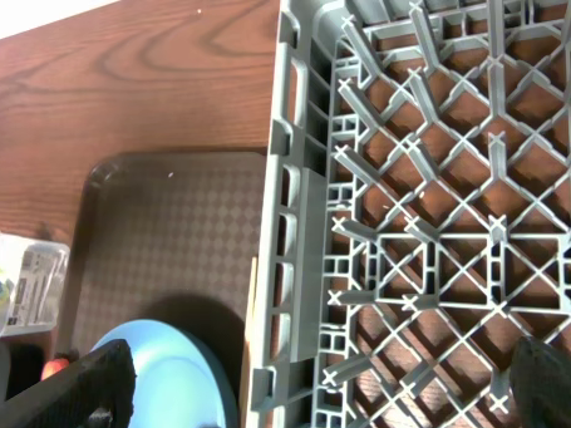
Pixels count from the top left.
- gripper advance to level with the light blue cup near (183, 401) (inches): 9.2
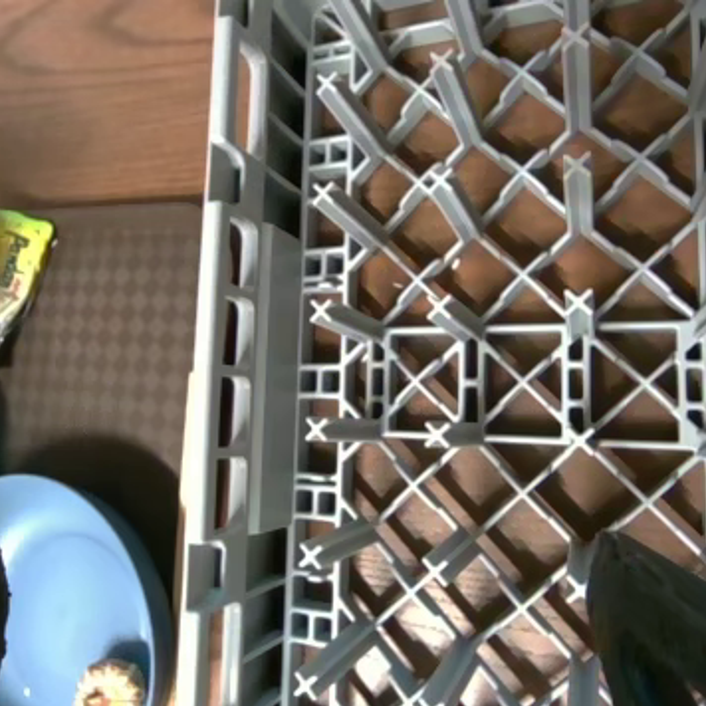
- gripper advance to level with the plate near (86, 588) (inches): 9.7
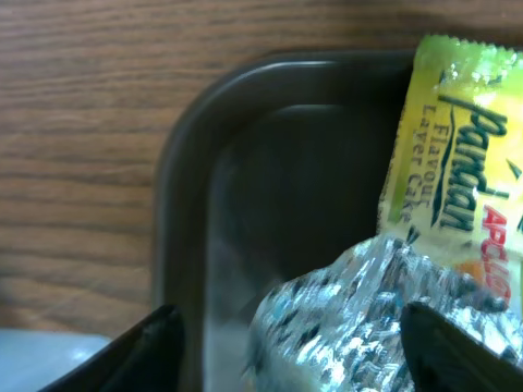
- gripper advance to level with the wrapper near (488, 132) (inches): 1.2
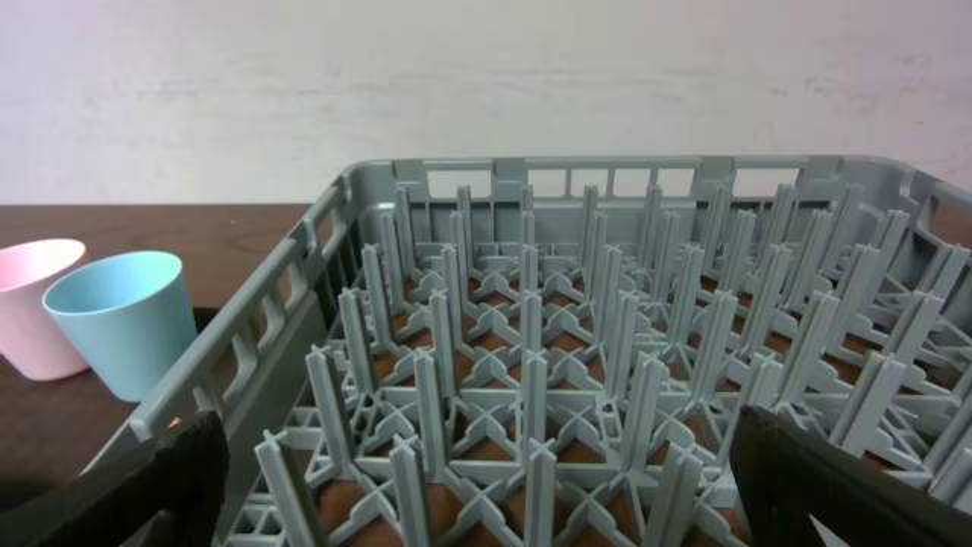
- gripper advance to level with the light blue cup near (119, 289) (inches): 9.0
